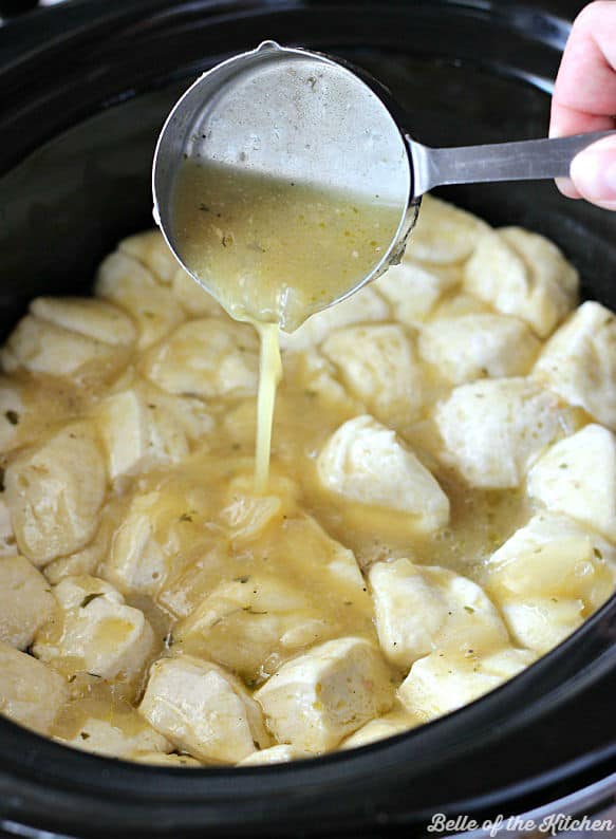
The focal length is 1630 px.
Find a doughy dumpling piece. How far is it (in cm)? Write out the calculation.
Position in the image: (252, 625)
Opposite edges: (173, 635), (321, 614)
Size in pixels = √((321 − 173)² + (635 − 614)²) = 149 px
Real size ≈ 4.8 cm
Depth = focal length × real size / size in pixels = 1630 × 4.8 / 149 = 52.5 cm
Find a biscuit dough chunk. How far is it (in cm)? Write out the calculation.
Position in the image: (57, 493)
Opposite edges: (35, 564), (79, 423)
Size in pixels = √((79 − 35)² + (564 − 423)²) = 148 px
Real size ≈ 5.0 cm
Depth = focal length × real size / size in pixels = 1630 × 5.0 / 148 = 55.1 cm
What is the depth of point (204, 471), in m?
0.574
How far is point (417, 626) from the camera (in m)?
0.512
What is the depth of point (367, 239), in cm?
51.0
